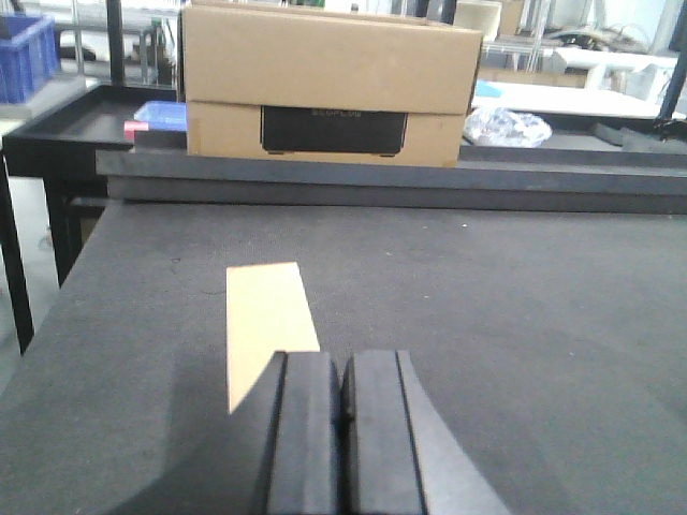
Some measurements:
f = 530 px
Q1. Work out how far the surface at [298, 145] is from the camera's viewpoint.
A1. About 89.0 centimetres

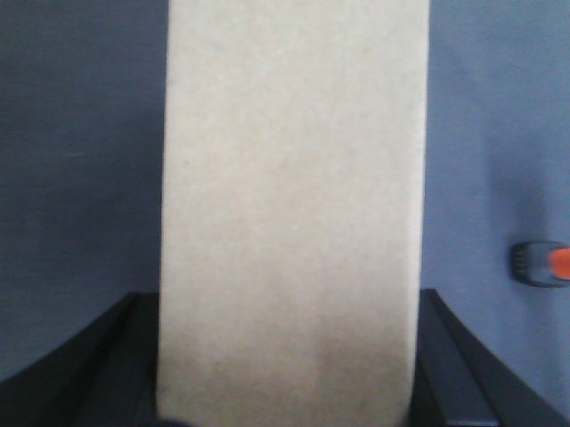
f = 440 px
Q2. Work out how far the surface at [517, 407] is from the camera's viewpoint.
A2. About 6.2 centimetres

